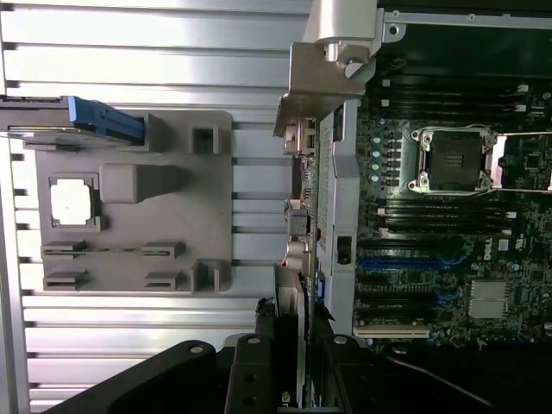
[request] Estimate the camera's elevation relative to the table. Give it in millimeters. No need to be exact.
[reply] 394
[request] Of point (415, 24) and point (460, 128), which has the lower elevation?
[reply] point (460, 128)
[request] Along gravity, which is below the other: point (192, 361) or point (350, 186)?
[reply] point (350, 186)
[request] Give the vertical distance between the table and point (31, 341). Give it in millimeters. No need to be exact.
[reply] 0
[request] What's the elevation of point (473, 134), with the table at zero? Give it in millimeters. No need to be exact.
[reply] 19
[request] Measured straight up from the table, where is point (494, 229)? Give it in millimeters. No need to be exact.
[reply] 20
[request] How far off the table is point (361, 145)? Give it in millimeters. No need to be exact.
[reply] 18
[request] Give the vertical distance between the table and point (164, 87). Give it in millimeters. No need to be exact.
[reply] 0
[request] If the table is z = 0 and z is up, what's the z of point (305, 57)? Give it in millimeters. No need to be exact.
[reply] 282
